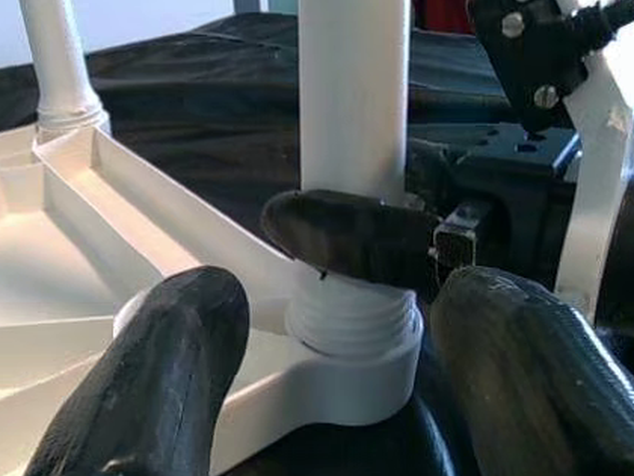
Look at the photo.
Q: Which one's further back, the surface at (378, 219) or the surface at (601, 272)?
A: The surface at (378, 219).
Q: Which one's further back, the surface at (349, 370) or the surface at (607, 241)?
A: The surface at (349, 370).
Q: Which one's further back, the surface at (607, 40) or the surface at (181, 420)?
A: The surface at (607, 40).
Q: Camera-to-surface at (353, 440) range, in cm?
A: Approx. 23.0 cm.
